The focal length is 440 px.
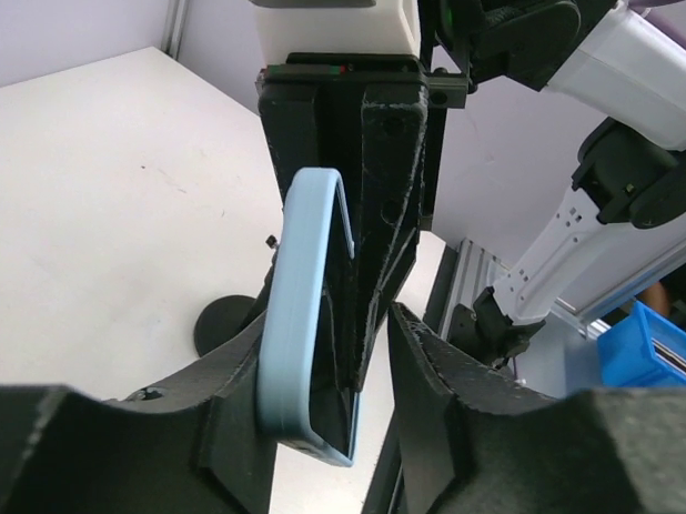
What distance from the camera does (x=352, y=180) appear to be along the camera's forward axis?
0.17 metres

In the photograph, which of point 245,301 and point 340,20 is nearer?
point 340,20

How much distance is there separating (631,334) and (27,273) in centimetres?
93.8

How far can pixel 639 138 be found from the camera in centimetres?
38.0

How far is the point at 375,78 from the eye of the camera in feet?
0.48

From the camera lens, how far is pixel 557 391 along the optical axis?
731 millimetres

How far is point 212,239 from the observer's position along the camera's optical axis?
0.61 metres

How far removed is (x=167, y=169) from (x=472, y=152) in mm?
530

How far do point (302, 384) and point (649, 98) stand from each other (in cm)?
33.5

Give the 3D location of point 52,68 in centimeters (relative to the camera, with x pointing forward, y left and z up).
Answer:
(66.6, 44.7, 29.0)

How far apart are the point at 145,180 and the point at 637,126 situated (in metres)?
0.58

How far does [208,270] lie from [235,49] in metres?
0.52

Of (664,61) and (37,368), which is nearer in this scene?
(664,61)

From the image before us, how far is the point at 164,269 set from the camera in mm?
539

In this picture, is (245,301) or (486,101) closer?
(245,301)

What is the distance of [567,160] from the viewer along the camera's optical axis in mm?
763

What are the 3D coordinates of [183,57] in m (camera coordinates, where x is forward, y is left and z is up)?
(0.912, 0.334, 0.419)

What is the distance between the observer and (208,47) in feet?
2.90

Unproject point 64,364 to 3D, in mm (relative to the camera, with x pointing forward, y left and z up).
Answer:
(420, 271, -105)

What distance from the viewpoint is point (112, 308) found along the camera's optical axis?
0.48 meters

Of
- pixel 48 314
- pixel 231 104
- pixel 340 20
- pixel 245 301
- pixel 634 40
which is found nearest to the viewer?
pixel 340 20

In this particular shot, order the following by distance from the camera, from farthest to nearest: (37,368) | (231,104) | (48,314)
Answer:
1. (231,104)
2. (48,314)
3. (37,368)

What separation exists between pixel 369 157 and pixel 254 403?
91 millimetres
